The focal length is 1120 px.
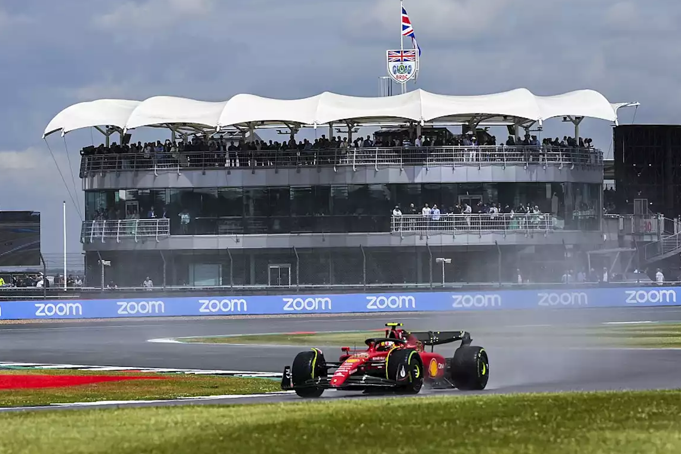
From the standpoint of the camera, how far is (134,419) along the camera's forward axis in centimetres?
1308

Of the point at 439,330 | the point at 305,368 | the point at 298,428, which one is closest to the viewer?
the point at 298,428

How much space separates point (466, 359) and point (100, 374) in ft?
32.8

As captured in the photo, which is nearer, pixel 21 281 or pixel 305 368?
pixel 305 368

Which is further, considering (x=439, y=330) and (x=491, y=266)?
(x=491, y=266)

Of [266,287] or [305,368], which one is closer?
[305,368]

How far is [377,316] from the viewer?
49603 millimetres

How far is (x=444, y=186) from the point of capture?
2457 inches

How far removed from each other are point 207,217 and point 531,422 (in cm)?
5208

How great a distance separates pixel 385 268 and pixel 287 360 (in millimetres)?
32869

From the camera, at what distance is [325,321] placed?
4673cm

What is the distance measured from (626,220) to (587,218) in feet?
33.1

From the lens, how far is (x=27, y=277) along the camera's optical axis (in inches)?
2870

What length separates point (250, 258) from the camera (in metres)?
62.1

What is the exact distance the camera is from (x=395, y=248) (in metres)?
60.8

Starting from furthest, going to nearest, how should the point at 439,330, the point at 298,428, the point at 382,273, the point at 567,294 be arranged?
1. the point at 382,273
2. the point at 567,294
3. the point at 439,330
4. the point at 298,428

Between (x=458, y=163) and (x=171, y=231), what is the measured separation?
16.5 metres

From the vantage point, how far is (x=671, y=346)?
96.2 feet

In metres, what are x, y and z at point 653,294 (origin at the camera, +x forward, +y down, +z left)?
(53.40, 3.21, -14.97)

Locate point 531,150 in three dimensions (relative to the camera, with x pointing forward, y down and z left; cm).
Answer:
(6351, -432, -1087)

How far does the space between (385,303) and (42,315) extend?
15674 mm

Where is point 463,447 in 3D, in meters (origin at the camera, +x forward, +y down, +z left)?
(10.51, 2.07, -1.16)

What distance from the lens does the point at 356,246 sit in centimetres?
6103
